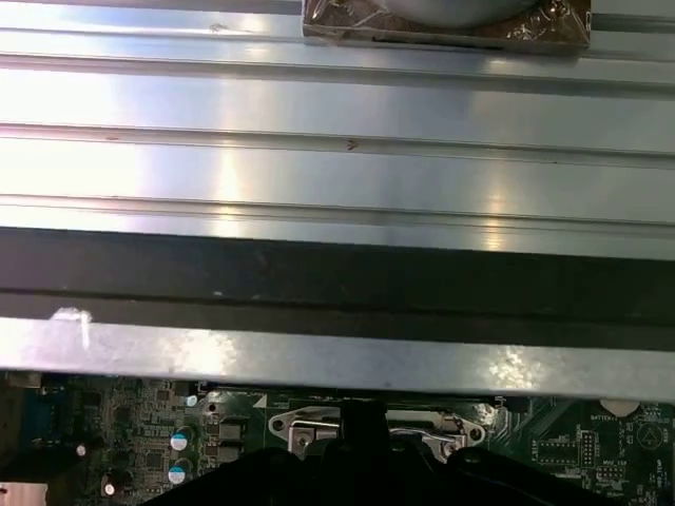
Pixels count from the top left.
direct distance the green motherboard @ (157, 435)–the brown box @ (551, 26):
29.3 centimetres
